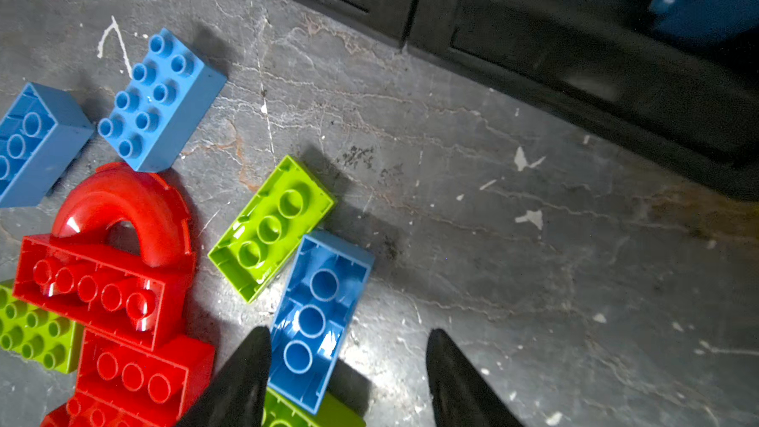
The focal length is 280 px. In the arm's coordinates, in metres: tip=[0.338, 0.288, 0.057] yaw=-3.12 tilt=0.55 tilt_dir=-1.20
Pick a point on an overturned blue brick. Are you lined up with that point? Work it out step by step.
Overturned blue brick: pixel (320, 311)
Where the gripper would land: (358, 310)
Error right in the picture ~ -0.016 m
Error up in the picture ~ -0.001 m
Picture right, in the arm's axes = (cos(yaw), sin(yaw)) = (cos(-3.12), sin(-3.12)) = (-1.000, -0.022)
Picture up, in the arm's axes = (-sin(yaw), cos(yaw)) = (0.022, -1.000)
Move = error right * picture right + error up * picture up = -0.016 * (-1.000, -0.022) + (-0.001) * (0.022, -1.000) = (0.016, 0.001) m
Goal = tip + move = (0.338, 0.288) + (0.016, 0.001) = (0.354, 0.289) m
Distance to move = sqrt(0.016**2 + 0.001**2) = 0.016 m
Lined up (within 0.02 m)? 0.016 < 0.02, so yes
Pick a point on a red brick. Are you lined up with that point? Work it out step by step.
Red brick: pixel (92, 285)
Where the gripper would land: (358, 310)
Error right in the picture ~ -0.146 m
Error up in the picture ~ 0.000 m
Picture right, in the arm's axes = (cos(yaw), sin(yaw)) = (cos(-3.12), sin(-3.12)) = (-1.000, -0.022)
Picture up, in the arm's axes = (-sin(yaw), cos(yaw)) = (0.022, -1.000)
Move = error right * picture right + error up * picture up = -0.146 * (-1.000, -0.022) + 0.000 * (0.022, -1.000) = (0.146, 0.003) m
Goal = tip + move = (0.338, 0.288) + (0.146, 0.003) = (0.484, 0.291) m
Distance to move = sqrt(0.146**2 + 0.003**2) = 0.146 m
Lined up (within 0.02 m)? 0.146 >= 0.02, so no
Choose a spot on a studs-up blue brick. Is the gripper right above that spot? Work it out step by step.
Studs-up blue brick: pixel (160, 96)
Where the gripper would land: (358, 310)
Error right in the picture ~ -0.101 m
Error up in the picture ~ 0.092 m
Picture right, in the arm's axes = (cos(yaw), sin(yaw)) = (cos(-3.12), sin(-3.12)) = (-1.000, -0.022)
Picture up, in the arm's axes = (-sin(yaw), cos(yaw)) = (0.022, -1.000)
Move = error right * picture right + error up * picture up = -0.101 * (-1.000, -0.022) + 0.092 * (0.022, -1.000) = (0.103, -0.090) m
Goal = tip + move = (0.338, 0.288) + (0.103, -0.090) = (0.441, 0.198) m
Distance to move = sqrt(0.103**2 + (-0.090)**2) = 0.137 m
Lined up (within 0.02 m)? 0.137 >= 0.02, so no
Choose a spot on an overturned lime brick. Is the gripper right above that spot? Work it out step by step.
Overturned lime brick: pixel (270, 227)
Where the gripper would land: (358, 310)
Error right in the picture ~ -0.047 m
Error up in the picture ~ 0.030 m
Picture right, in the arm's axes = (cos(yaw), sin(yaw)) = (cos(-3.12), sin(-3.12)) = (-1.000, -0.022)
Picture up, in the arm's axes = (-sin(yaw), cos(yaw)) = (0.022, -1.000)
Move = error right * picture right + error up * picture up = -0.047 * (-1.000, -0.022) + 0.030 * (0.022, -1.000) = (0.048, -0.029) m
Goal = tip + move = (0.338, 0.288) + (0.048, -0.029) = (0.386, 0.259) m
Distance to move = sqrt(0.048**2 + (-0.029)**2) = 0.056 m
Lined up (within 0.02 m)? 0.056 >= 0.02, so no
